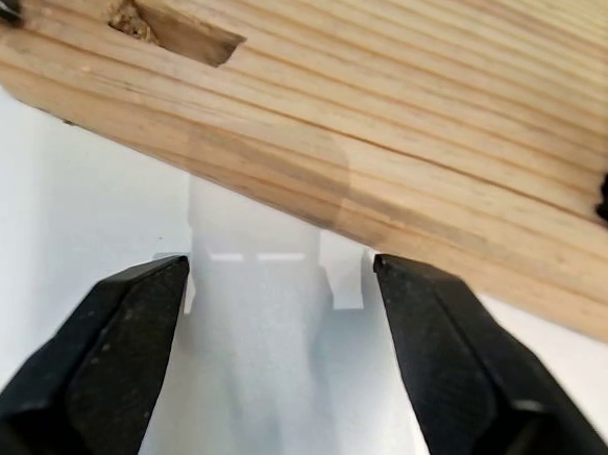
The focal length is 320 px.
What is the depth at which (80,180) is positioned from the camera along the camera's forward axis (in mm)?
104

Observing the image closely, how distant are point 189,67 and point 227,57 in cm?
1.6

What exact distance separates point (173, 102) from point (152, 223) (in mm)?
39

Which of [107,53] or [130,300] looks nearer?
[130,300]

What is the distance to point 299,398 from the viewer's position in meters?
0.091

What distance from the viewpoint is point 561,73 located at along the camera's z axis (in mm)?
120

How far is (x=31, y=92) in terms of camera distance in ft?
0.332

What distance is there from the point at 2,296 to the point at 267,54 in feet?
0.348

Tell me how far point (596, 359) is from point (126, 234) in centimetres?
16.2

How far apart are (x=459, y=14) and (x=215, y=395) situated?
0.504ft

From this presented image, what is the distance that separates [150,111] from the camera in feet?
0.297

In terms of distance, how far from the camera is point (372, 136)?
0.314ft

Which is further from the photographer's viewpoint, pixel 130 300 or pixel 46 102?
pixel 46 102

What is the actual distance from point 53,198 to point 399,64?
0.120 meters

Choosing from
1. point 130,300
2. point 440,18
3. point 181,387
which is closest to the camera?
point 130,300

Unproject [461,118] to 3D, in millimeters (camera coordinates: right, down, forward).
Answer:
(49, -34, 104)

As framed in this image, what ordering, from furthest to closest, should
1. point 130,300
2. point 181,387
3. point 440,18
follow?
point 440,18 > point 181,387 > point 130,300

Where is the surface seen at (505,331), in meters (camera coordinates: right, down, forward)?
(0.037, 0.019, 0.059)

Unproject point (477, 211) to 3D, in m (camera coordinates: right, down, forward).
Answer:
(0.049, -0.004, 0.091)

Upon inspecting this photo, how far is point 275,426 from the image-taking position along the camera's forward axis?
0.289ft

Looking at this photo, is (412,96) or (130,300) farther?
(412,96)

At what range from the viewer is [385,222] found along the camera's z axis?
0.097 meters

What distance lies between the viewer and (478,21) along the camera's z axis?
12.2 cm
